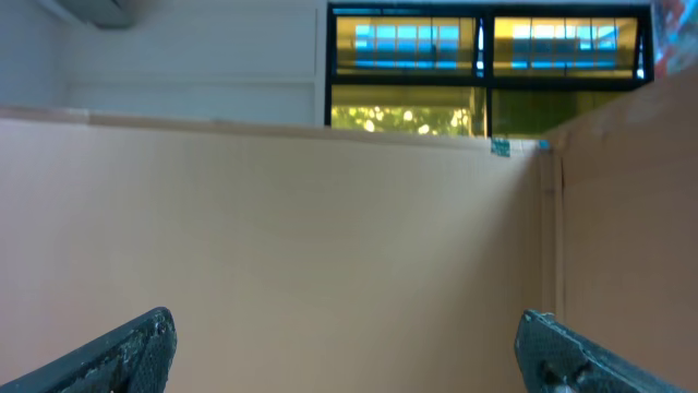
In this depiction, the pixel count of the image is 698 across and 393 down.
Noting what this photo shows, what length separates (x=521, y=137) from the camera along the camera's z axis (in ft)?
8.572

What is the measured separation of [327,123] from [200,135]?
174.7 cm

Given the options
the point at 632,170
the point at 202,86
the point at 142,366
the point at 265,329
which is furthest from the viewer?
the point at 202,86

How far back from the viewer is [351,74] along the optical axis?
8.658 ft

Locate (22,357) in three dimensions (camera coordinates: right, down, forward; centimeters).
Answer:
(-71.5, 35.8, 77.7)

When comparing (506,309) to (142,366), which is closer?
(142,366)

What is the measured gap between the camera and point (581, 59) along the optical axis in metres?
2.602

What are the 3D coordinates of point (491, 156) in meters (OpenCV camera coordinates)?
(0.359, -0.096, 0.870)

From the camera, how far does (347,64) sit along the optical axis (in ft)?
8.740

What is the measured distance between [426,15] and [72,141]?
8.408 ft

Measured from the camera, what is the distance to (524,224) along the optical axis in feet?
2.819

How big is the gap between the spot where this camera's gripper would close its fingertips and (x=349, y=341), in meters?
0.783

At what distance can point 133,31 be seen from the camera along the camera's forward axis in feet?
8.346

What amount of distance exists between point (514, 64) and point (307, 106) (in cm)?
157.2

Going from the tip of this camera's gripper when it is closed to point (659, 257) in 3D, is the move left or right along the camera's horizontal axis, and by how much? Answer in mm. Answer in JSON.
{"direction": "right", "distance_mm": 535}

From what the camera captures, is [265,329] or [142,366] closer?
[142,366]

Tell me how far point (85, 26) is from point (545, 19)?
339.0cm

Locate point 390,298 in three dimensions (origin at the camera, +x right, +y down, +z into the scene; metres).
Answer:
(0.106, 0.241, 0.829)

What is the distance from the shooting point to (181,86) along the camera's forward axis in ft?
8.251

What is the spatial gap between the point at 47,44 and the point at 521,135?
11.379 ft

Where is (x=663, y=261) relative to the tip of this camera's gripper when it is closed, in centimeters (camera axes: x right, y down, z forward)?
(53.6, 7.6, 49.6)

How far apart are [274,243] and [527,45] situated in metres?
2.657

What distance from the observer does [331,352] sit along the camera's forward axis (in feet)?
2.670

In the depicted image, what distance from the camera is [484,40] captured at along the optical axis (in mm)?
2643

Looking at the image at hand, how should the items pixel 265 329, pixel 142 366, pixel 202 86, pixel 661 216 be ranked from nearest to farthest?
pixel 142 366, pixel 661 216, pixel 265 329, pixel 202 86

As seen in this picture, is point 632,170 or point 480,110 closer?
point 632,170

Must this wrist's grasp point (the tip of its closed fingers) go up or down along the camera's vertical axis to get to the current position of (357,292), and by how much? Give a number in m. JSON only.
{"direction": "down", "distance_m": 0.190}
